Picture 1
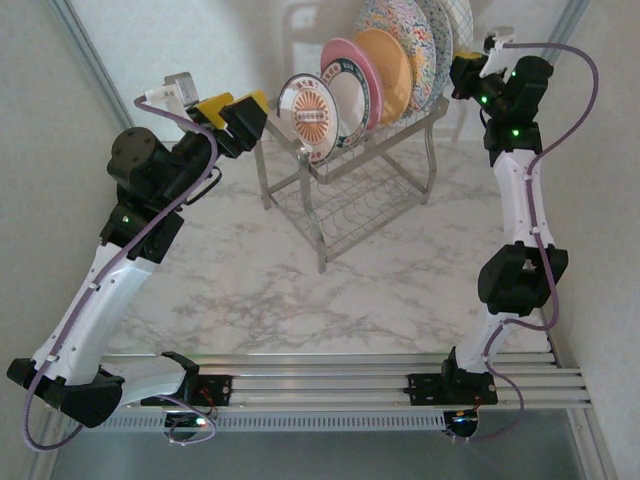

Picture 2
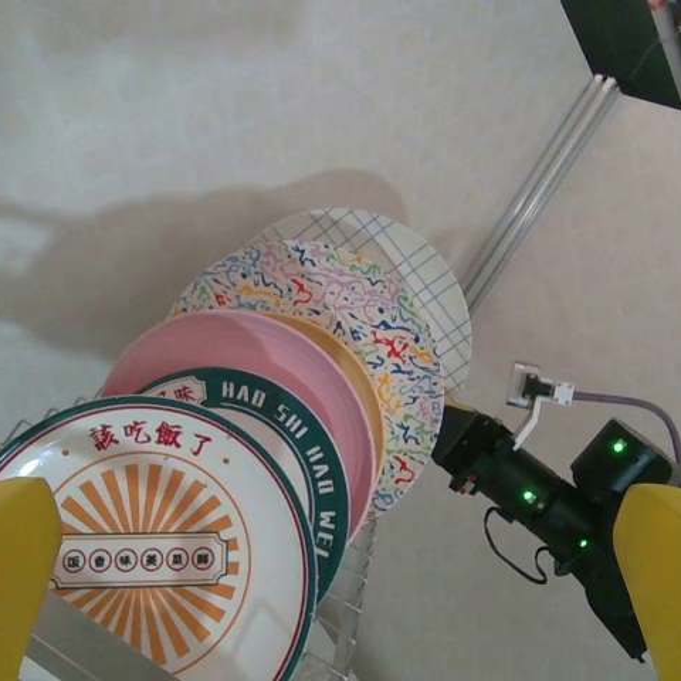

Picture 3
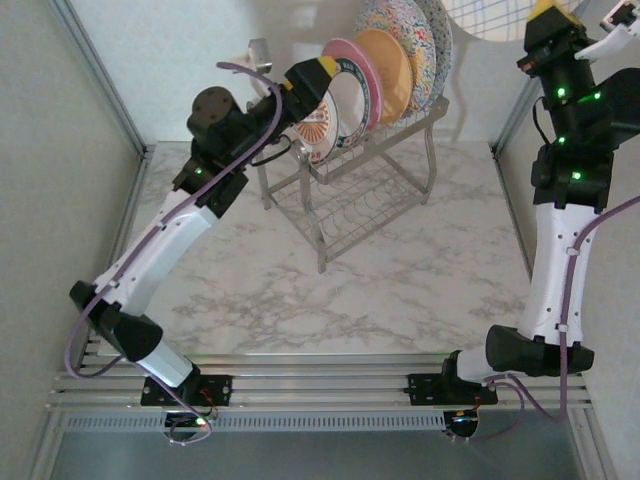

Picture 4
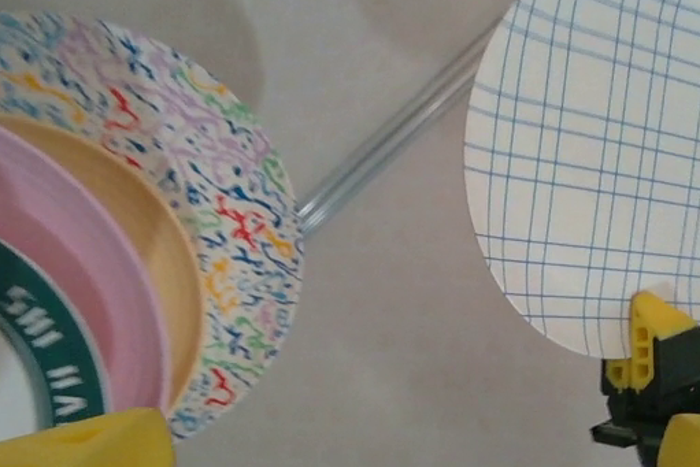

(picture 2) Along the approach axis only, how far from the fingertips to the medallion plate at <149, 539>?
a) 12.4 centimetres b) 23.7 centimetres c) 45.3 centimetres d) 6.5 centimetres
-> a
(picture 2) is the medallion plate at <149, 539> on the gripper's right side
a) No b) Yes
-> a
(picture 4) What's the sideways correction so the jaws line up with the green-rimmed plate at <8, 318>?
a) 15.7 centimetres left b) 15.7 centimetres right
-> a
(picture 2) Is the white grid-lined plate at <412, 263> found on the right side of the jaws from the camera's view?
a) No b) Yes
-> b
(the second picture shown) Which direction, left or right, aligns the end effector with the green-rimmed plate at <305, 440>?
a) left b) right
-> a
